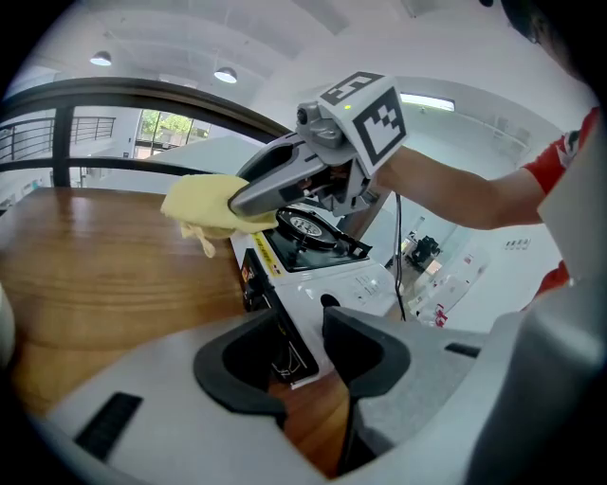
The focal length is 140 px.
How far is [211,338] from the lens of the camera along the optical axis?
0.062 metres

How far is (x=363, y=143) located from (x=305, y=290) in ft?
0.460

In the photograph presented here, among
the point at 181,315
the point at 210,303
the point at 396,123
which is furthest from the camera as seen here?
the point at 210,303

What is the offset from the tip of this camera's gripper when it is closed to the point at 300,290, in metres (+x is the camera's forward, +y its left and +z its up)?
(0.017, 0.009, 0.007)

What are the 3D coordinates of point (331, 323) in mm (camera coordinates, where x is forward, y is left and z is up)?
(98, -23, -63)

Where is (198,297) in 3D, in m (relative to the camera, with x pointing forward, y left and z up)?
(0.149, 0.127, -0.072)

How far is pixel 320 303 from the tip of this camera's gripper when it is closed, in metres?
0.016

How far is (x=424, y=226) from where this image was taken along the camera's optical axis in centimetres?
306.5

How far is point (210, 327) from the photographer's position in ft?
0.245

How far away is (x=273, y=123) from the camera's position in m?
0.384

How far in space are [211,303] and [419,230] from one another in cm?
448.3

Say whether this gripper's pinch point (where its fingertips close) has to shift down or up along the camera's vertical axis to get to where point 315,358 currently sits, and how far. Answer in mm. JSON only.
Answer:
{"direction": "down", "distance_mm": 26}

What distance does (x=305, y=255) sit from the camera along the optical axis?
18.5cm

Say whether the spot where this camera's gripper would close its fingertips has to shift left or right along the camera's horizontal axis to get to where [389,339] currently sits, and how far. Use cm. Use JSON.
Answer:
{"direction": "right", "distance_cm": 3.7}

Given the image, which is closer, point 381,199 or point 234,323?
point 234,323

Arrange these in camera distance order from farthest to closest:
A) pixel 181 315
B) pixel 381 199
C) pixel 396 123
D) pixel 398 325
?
pixel 381 199 > pixel 181 315 > pixel 396 123 > pixel 398 325

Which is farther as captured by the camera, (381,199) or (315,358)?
(381,199)

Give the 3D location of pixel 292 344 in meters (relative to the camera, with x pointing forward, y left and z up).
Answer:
(0.090, 0.006, -0.075)

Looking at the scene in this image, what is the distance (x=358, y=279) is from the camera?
187 mm

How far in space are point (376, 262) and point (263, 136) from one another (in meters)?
0.493

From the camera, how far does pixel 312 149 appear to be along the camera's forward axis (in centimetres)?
12.2

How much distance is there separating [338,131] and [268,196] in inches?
3.34

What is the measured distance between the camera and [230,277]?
7.80 inches

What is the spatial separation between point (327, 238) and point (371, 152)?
17.2 cm

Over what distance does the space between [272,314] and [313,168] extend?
0.125m

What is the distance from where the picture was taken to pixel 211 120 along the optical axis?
0.295m
